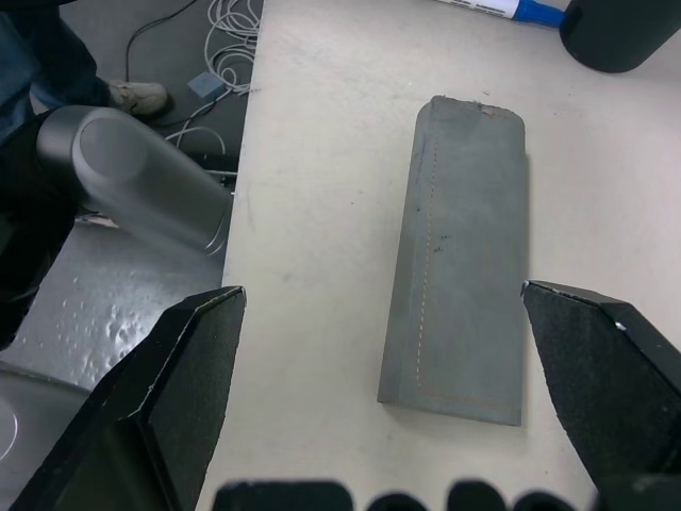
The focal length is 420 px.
Find the grey case. Give the pixel, then the depth in cm. Not visible? Then just say "None". -> column 463, row 261, 19.1 cm
